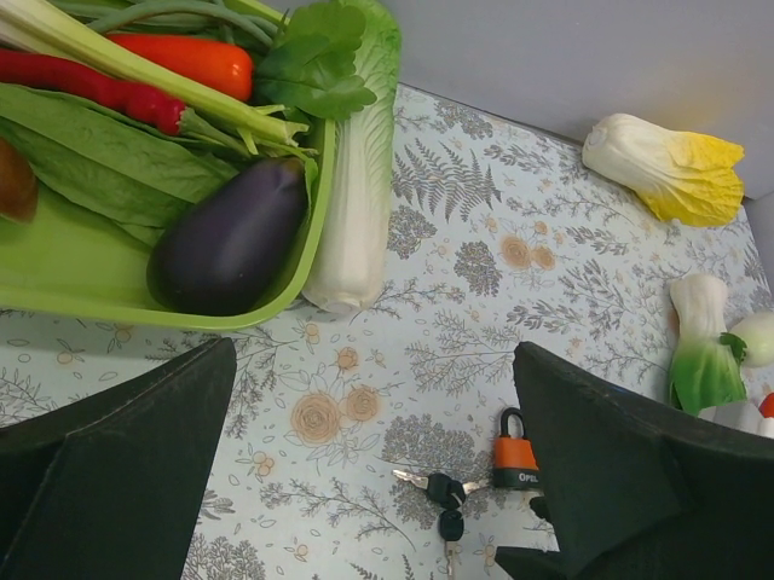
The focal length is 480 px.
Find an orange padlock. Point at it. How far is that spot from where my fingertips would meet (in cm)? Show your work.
Where the fingertips would meet: pixel (373, 351), depth ~ 14.9 cm
Orange padlock: pixel (514, 471), depth ~ 40.4 cm
Forward = object depth - fingertip depth = 40.4 - 14.9 = 25.5 cm
Right of the fingertips ~ 11.9 cm
Down from the fingertips ~ 13.4 cm
Straight-line distance = sqrt(forward**2 + right**2 + down**2) = sqrt(25.5**2 + 11.9**2 + 13.4**2) = 31.2 cm
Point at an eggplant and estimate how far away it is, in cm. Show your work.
Location: (219, 259)
Edge pixels: (196, 205), (279, 270)
Apparent size = sqrt((279 - 196)**2 + (270 - 205)**2) = 105 px
Physical size ~ 6.9 cm
Distance = focal length * physical size / apparent size = 480 * 6.9 / 105 = 31.5 cm
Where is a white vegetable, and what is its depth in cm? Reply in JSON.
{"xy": [756, 329], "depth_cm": 59.6}
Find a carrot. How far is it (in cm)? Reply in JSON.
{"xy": [219, 65], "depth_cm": 34.6}
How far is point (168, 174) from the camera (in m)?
0.329
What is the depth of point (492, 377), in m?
0.454
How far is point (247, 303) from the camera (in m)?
0.320
